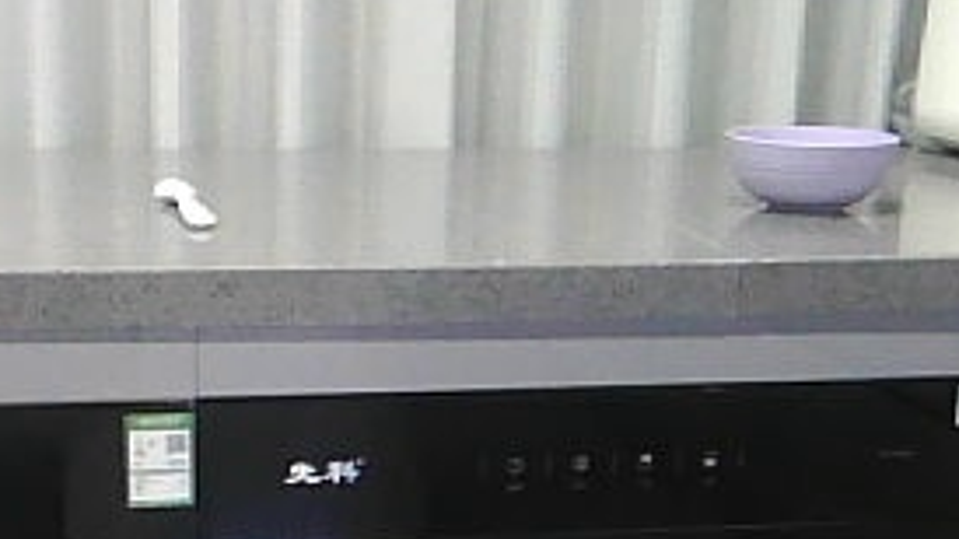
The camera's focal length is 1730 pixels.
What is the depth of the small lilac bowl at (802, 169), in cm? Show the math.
Real size ~ 11.2 cm
Endpoints: (733, 169), (887, 169)
Size in the image = 887 - 733 = 154 px
Depth = focal length * real size / size in the image = 1730 * 11.2 / 154 = 125.8 cm
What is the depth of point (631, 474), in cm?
118.3
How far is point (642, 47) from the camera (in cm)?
174.3
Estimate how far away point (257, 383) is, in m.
1.119
